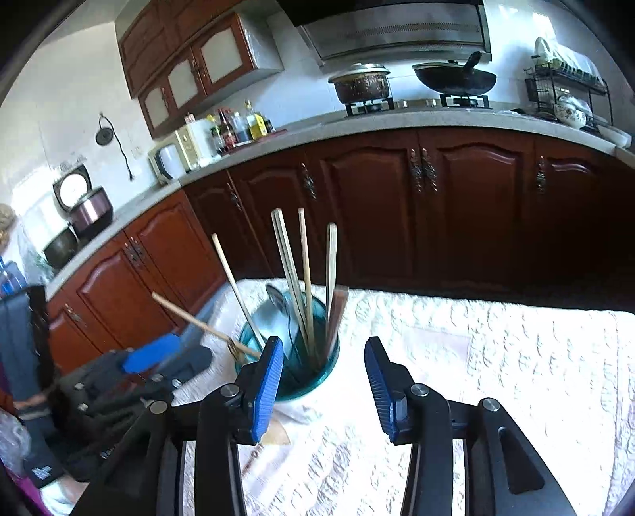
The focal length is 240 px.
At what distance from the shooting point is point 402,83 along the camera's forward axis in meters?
0.85

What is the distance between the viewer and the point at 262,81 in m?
1.05

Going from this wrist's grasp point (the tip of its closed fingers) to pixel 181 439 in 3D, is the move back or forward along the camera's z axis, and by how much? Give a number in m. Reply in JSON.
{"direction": "back", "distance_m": 0.066}

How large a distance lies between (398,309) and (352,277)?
2.543 ft

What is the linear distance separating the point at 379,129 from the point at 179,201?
3.457ft

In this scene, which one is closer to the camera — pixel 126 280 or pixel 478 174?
pixel 478 174

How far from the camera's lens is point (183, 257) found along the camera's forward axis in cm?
118.2

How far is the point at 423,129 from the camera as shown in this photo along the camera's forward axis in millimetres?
575

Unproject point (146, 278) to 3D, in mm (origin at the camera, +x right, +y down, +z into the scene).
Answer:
(-855, -15, 986)

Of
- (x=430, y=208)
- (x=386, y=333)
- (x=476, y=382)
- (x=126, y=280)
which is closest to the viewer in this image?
(x=476, y=382)

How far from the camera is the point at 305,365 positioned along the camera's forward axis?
0.28 m

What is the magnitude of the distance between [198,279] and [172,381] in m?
1.32

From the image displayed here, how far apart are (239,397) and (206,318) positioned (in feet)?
4.80

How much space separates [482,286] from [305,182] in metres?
0.82

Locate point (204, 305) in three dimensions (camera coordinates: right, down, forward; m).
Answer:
(-0.694, 0.144, 1.346)

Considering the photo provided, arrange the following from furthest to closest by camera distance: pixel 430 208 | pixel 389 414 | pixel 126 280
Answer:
1. pixel 126 280
2. pixel 430 208
3. pixel 389 414

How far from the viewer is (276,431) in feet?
0.92

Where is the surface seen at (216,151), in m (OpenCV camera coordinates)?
(-0.612, -0.776, 1.209)

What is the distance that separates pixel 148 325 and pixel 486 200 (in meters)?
1.54

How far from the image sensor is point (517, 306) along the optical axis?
0.26m

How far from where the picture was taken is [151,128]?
1.18 metres

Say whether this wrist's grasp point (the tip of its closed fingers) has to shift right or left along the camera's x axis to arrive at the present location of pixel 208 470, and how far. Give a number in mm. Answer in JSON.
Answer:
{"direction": "left", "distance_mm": 31}

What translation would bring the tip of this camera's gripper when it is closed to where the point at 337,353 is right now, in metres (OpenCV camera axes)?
(0.016, 0.032, 0.097)

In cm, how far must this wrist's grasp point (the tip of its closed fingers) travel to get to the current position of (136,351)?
15.7

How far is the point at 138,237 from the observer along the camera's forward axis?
36.31 inches

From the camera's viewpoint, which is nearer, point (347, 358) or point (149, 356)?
point (149, 356)

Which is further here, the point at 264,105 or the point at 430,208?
the point at 264,105
